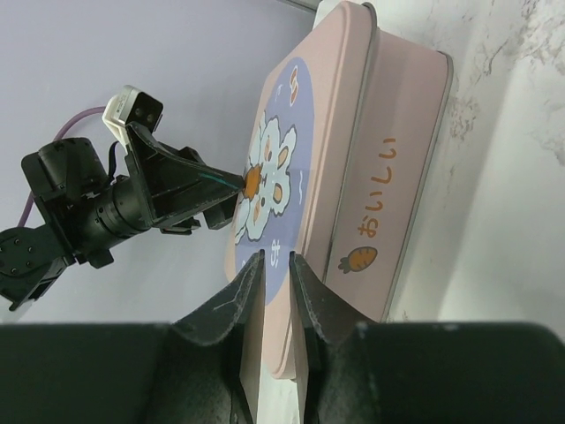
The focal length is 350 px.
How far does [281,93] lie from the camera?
0.228 meters

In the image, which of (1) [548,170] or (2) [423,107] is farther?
(2) [423,107]

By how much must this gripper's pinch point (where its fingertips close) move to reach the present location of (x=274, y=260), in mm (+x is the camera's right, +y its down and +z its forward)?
(-2, 6, 45)

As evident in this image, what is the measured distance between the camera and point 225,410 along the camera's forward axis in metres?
0.062

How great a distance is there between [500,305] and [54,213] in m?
0.362

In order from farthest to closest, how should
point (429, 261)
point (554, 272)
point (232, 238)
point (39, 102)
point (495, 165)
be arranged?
point (39, 102), point (232, 238), point (429, 261), point (495, 165), point (554, 272)

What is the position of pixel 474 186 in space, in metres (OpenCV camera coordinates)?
(0.085, -0.011, 0.151)

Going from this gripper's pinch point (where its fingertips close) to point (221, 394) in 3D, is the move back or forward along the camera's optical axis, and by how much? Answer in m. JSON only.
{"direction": "back", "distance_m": 0.092}

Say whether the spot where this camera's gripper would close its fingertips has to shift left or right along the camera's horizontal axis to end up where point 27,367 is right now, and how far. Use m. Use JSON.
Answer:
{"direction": "left", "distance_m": 0.021}

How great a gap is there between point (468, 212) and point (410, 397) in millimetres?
144

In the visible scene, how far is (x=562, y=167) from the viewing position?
11.7 centimetres

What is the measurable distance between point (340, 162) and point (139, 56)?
40.9 centimetres

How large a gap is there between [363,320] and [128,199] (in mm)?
300

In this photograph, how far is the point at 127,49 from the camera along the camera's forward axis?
44.4 cm

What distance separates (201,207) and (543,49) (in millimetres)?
245

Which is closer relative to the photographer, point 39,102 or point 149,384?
point 149,384

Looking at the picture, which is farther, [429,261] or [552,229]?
[429,261]

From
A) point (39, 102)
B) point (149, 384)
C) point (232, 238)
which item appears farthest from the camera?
point (39, 102)

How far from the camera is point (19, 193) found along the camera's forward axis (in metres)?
0.460

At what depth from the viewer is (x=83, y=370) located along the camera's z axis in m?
0.031

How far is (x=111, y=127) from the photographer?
13.55 inches

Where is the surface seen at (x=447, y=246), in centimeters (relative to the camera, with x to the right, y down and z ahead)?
(7.8, 1.6, 16.1)

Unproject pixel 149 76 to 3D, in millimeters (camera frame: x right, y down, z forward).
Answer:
(-176, -183, 460)

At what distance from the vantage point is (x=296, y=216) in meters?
0.170

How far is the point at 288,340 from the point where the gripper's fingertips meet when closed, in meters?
0.041

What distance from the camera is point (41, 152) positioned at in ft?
1.073
